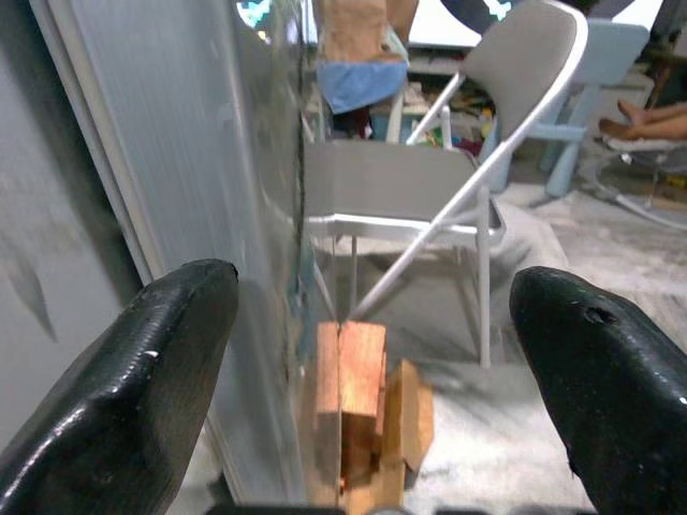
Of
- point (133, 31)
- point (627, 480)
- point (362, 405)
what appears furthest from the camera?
point (362, 405)

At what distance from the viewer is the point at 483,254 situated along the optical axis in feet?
2.71

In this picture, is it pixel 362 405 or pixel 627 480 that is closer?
pixel 627 480

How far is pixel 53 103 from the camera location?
3.66 inches

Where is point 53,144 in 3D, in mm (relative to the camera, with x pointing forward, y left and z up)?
(96, 65, 25)

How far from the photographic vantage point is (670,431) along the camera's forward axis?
0.221 ft

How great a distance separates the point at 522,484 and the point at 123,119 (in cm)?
95.3

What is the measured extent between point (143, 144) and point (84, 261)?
0.04 m

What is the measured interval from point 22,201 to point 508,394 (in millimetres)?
1027

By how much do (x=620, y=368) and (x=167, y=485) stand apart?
72 millimetres

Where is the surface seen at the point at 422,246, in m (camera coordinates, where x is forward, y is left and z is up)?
(0.818, -0.144, 0.021)

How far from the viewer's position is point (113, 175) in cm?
9.7

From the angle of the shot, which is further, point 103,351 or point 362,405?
point 362,405

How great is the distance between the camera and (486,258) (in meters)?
0.83

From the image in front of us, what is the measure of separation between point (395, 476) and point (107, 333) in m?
0.81

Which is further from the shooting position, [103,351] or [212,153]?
[212,153]

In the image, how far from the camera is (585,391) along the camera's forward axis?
0.235 feet

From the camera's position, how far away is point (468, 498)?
80.8 centimetres

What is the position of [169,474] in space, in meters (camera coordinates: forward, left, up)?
(0.068, 0.028, -0.034)

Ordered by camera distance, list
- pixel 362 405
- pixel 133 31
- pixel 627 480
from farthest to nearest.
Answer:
1. pixel 362 405
2. pixel 133 31
3. pixel 627 480

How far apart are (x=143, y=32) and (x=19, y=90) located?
0.03 m

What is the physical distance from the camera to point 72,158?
98mm

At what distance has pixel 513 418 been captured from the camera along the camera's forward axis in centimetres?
92.7
